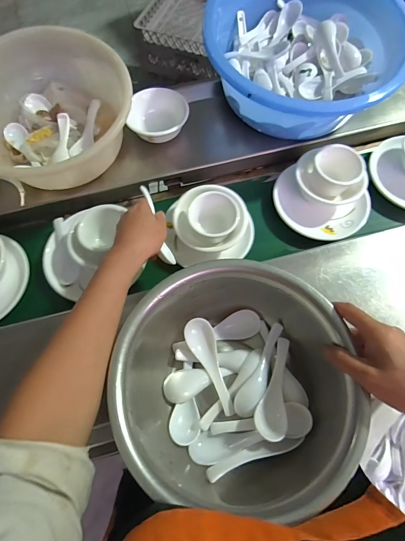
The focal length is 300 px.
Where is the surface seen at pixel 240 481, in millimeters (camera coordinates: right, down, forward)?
(40, 226, 327)

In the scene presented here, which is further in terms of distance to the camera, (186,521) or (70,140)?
(70,140)

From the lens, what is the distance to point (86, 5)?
6.604ft

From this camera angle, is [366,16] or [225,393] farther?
[366,16]

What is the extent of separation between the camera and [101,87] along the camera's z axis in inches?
20.64

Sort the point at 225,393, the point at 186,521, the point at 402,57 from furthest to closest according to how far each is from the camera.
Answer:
1. the point at 402,57
2. the point at 225,393
3. the point at 186,521

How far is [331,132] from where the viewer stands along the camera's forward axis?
56.3 centimetres

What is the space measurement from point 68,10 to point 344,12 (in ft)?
7.36

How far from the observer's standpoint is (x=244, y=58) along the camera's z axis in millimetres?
539

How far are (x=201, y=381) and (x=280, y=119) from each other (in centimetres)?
42.3

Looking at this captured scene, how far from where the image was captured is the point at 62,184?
1.671ft

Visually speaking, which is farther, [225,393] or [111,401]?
[225,393]

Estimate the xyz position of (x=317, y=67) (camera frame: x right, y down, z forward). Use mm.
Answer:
(197, -345, 521)

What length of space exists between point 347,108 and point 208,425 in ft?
1.62

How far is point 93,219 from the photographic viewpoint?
0.47m

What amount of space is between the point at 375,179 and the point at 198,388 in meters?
0.46

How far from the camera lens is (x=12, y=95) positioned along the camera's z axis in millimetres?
526

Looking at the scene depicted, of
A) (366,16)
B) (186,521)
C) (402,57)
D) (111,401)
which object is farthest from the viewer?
(366,16)

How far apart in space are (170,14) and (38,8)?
49.53 inches

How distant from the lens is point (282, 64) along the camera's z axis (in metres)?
0.53

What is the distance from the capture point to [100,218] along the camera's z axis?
19.03 inches

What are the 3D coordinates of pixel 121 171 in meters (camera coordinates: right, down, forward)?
(-0.144, -0.174, 0.537)

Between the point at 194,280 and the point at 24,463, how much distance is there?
224 mm
